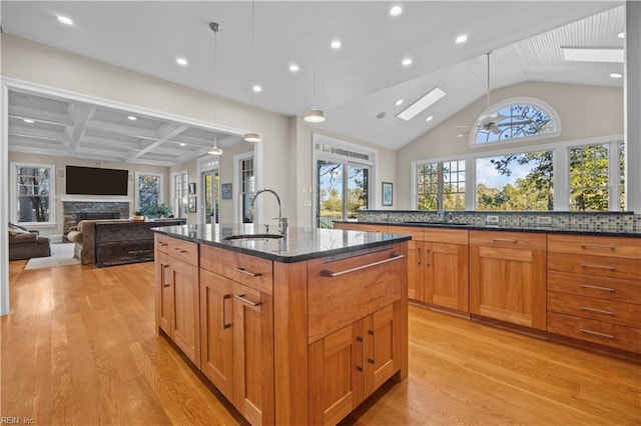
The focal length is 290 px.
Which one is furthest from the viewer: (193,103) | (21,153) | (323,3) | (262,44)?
(21,153)

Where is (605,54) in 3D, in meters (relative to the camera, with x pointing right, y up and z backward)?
(4.47, 2.49, -4.54)

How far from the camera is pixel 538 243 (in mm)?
2307

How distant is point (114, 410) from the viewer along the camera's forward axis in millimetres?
1536

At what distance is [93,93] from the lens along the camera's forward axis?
338 cm

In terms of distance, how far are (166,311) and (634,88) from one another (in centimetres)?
427

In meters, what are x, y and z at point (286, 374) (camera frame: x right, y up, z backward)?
(-0.13, -0.64, -1.14)

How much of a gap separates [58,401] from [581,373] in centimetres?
314

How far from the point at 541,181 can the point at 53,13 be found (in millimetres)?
8653

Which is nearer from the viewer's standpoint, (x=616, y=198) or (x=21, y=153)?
(x=616, y=198)

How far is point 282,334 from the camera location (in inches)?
44.9

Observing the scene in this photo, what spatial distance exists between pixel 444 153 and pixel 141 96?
716 centimetres

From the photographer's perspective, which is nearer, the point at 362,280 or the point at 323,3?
the point at 362,280

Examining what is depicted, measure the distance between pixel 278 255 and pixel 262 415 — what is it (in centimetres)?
71

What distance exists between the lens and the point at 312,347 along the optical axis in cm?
121

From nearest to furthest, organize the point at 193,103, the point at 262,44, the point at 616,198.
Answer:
1. the point at 262,44
2. the point at 193,103
3. the point at 616,198

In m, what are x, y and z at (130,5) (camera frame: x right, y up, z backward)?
(-1.67, 1.83, -2.54)

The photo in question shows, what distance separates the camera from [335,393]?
4.33 ft

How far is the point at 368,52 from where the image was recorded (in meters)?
3.45

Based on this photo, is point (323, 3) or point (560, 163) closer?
point (323, 3)

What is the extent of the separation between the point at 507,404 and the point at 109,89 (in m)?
4.77

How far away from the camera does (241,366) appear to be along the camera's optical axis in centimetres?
136

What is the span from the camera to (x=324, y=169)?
6438 mm
